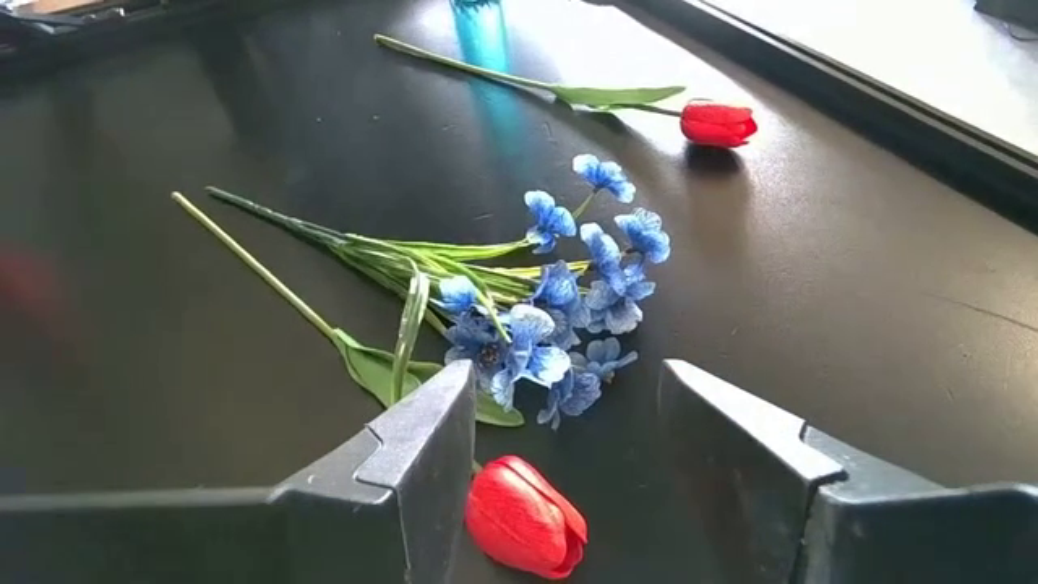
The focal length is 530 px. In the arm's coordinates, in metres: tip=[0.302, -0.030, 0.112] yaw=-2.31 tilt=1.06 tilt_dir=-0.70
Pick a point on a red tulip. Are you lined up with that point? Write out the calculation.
Red tulip: at (719, 124)
Going straight down, the gripper lands at: (578, 525)
Gap right in the picture ≈ 0.104 m
Gap up in the picture ≈ 0.238 m
Picture right, in the arm's axes = (cos(yaw), sin(yaw)) = (cos(-2.31), sin(-2.31)) = (-0.674, -0.739)
Picture up, in the arm's axes = (-sin(yaw), cos(yaw)) = (0.739, -0.674)
Move = gap right * picture right + gap up * picture up = 0.104 * (-0.674, -0.739) + 0.238 * (0.739, -0.674) = (0.106, -0.237) m
Target = tip + move = (0.302, -0.030) + (0.106, -0.237) = (0.408, -0.267) m
Length of the move = sqrt(0.106^2 + (-0.237)^2) = 0.260 m
Lined up (within 0.02 m)? 0.260 >= 0.02, so no
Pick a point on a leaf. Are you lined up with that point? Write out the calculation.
Leaf: at (578, 96)
Going straight down, the gripper lands at: (578, 525)
Gap right in the picture ≈ 0.019 m
Gap up in the picture ≈ 0.301 m
Picture right, in the arm's axes = (cos(yaw), sin(yaw)) = (cos(-2.31), sin(-2.31)) = (-0.674, -0.739)
Picture up, in the arm's axes = (-sin(yaw), cos(yaw)) = (0.739, -0.674)
Move = gap right * picture right + gap up * picture up = 0.019 * (-0.674, -0.739) + 0.301 * (0.739, -0.674) = (0.210, -0.217) m
Target = tip + move = (0.302, -0.030) + (0.210, -0.217) = (0.512, -0.247) m
Length of the move = sqrt(0.210^2 + (-0.217)^2) = 0.302 m
Lined up (within 0.02 m)? 0.302 >= 0.02, so no
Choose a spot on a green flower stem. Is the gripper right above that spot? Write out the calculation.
Green flower stem: at (192, 210)
Going straight down, the gripper lands at: (578, 525)
Gap right in the picture ≈ -0.233 m
Gap up in the picture ≈ 0.201 m
Picture right, in the arm's axes = (cos(yaw), sin(yaw)) = (cos(-2.31), sin(-2.31)) = (-0.674, -0.739)
Picture up, in the arm's axes = (-sin(yaw), cos(yaw)) = (0.739, -0.674)
Move = gap right * picture right + gap up * picture up = -0.233 * (-0.674, -0.739) + 0.201 * (0.739, -0.674) = (0.306, 0.037) m
Target = tip + move = (0.302, -0.030) + (0.306, 0.037) = (0.608, 0.007) m
Length of the move = sqrt(0.306^2 + 0.037^2) = 0.308 m
Lined up (within 0.02 m)? 0.308 >= 0.02, so no
